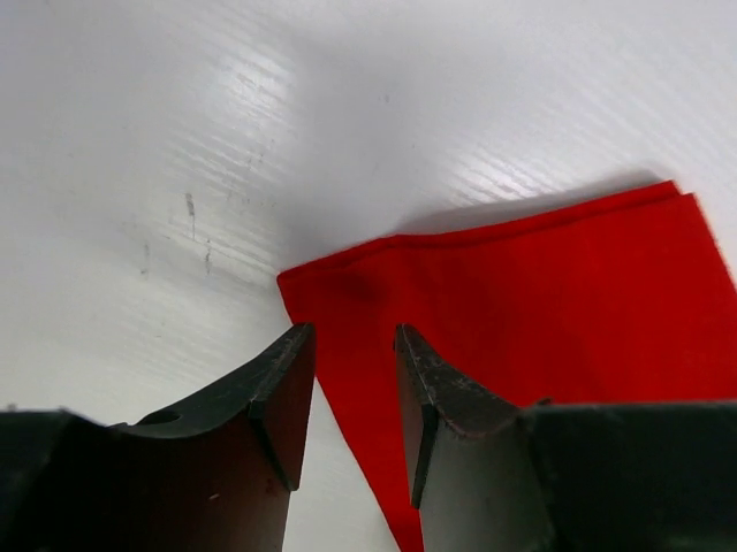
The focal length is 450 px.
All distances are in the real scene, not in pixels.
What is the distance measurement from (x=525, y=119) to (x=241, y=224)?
10.0 centimetres

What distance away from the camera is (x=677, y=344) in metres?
0.164

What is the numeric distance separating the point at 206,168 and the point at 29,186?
0.058 metres

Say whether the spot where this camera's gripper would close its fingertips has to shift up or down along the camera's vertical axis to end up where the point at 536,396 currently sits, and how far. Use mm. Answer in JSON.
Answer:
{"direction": "down", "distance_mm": 27}

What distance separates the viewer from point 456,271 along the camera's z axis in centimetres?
15.6

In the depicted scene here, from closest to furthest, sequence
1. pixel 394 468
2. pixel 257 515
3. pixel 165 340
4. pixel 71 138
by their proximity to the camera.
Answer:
pixel 257 515
pixel 71 138
pixel 165 340
pixel 394 468

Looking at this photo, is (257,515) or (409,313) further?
(409,313)

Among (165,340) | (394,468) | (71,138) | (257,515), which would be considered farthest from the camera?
(394,468)

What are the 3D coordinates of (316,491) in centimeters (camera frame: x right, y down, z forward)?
(-2.5, 9.3, 19.9)

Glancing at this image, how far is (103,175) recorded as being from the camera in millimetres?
144

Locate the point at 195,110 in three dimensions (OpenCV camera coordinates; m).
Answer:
(-0.055, -0.053, 0.139)

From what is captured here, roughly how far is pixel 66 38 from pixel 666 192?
0.640 feet

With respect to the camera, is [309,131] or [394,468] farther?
[394,468]

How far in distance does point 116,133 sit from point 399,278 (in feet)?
0.334

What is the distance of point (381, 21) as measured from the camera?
0.133 metres

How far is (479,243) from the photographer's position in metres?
0.154

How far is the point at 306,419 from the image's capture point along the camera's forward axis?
0.452ft

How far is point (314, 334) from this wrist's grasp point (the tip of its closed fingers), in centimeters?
1.4

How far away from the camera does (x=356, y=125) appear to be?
14.3 centimetres

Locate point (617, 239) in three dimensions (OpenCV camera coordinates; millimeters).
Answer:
(84, -15, 154)

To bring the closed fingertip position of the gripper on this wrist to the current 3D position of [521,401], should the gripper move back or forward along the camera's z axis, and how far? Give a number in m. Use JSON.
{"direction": "forward", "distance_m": 0.021}

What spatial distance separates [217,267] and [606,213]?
0.135 metres

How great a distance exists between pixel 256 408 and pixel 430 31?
118 millimetres

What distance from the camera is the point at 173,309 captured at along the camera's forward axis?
0.534 ft

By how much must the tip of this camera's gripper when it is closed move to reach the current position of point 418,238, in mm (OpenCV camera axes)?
(22, -31, 7)

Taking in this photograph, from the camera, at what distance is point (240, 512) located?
72mm

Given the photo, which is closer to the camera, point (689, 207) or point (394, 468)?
point (689, 207)
